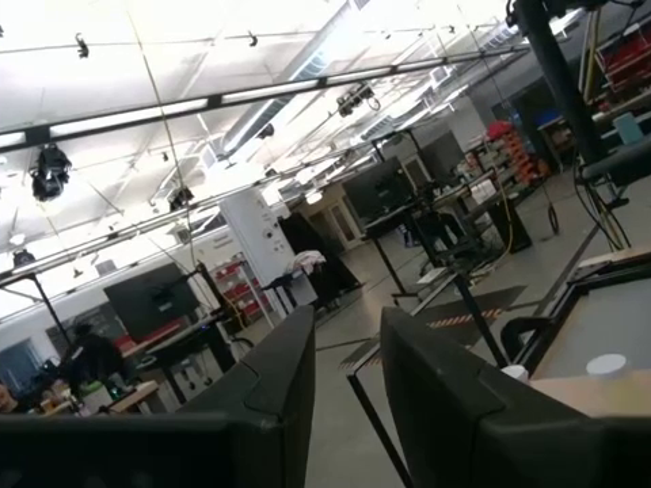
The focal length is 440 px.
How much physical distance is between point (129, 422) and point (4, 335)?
209.21 inches

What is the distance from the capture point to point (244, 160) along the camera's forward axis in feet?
15.62

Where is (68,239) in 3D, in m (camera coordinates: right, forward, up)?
(-2.685, 4.456, 0.050)

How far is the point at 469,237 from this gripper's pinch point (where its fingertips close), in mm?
4123

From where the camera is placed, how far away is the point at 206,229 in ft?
16.07

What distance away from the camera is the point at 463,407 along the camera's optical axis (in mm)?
62

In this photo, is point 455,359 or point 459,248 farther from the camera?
point 459,248

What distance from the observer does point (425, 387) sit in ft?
0.25

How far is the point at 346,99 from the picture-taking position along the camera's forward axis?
4634 millimetres

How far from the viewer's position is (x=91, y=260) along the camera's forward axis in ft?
14.77

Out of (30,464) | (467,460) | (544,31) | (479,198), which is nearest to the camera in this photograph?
(30,464)

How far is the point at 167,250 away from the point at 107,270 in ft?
2.13

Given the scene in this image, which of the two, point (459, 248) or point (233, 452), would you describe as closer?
point (233, 452)

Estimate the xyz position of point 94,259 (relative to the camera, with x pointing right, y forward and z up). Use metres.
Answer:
(-2.440, 4.515, -0.164)

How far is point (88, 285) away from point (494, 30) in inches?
204.23

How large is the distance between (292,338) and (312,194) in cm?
509.7

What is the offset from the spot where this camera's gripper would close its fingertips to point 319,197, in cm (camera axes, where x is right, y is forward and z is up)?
(-8.5, 506.5, 56.9)

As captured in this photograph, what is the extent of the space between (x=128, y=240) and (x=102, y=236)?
0.26 m

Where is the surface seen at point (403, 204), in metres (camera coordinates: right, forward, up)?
(0.685, 3.930, 0.354)

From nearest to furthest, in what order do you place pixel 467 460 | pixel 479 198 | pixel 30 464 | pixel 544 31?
pixel 30 464, pixel 467 460, pixel 544 31, pixel 479 198

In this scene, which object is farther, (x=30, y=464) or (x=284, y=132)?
(x=284, y=132)

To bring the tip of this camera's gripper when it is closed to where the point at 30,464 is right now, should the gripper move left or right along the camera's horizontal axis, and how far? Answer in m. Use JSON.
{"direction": "left", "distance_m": 0.030}

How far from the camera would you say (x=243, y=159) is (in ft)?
15.58

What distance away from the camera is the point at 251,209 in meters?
4.91

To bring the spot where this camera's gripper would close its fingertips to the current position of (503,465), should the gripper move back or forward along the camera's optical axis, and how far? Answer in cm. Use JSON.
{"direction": "back", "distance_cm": 5.8}

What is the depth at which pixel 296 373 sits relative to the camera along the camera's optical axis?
72 mm

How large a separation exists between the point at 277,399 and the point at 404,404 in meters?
0.03
